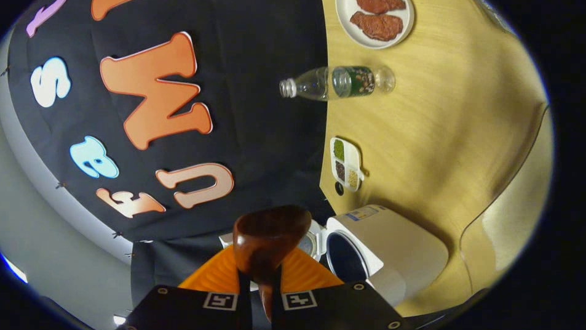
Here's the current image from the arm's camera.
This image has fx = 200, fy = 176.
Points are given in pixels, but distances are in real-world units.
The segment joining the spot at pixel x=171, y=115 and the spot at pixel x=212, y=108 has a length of 14 cm.
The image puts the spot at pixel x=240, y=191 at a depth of 96 cm.
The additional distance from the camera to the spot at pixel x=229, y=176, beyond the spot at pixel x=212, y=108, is 26 cm.
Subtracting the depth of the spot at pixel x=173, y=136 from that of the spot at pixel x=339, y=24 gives -22 cm.
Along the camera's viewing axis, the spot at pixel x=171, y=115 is 54 cm out.
